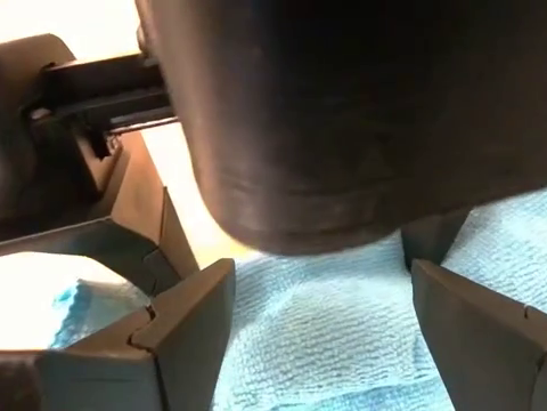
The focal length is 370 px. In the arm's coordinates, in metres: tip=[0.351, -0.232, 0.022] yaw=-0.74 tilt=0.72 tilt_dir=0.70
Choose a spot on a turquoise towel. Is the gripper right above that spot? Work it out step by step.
Turquoise towel: at (315, 320)
Spot straight below the gripper: (324, 273)
Offset right in the image ≈ -0.003 m
Offset up in the image ≈ -0.014 m
Image right, in the arm's axes = (cos(yaw), sin(yaw)) = (cos(-0.74), sin(-0.74)) = (0.738, -0.674)
Image up, in the arm's axes = (-sin(yaw), cos(yaw)) = (0.674, 0.738)
Move = offset right × image right + offset up × image up = -0.003 × (0.738, -0.674) + (-0.014) × (0.674, 0.738) = (-0.012, -0.008) m
Target = tip + move = (0.351, -0.232) + (-0.012, -0.008) = (0.339, -0.240) m
Length of the move = √((-0.012)² + (-0.008)²) = 0.014 m
Lined up (within 0.02 m)? 0.014 < 0.02, so yes
